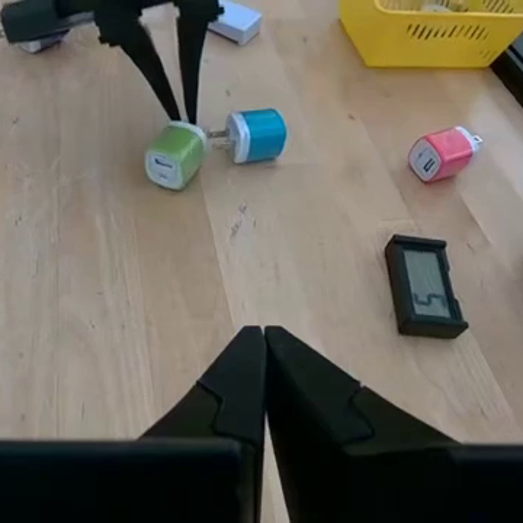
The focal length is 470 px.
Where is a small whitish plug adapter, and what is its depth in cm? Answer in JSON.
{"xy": [237, 23], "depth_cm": 41.4}
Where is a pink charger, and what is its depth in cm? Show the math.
Pixel: (443, 151)
Edges: (439, 133), (452, 174)
Apparent size = √((452 − 439)² + (174 − 133)²) = 43 px
True size ≈ 3.1 cm
Distance from the camera = focal length × true size ÷ apparent size = 470 × 3.1 ÷ 43 = 33.9 cm
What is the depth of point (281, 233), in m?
0.304
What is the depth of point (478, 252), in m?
0.313
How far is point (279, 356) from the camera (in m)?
0.087
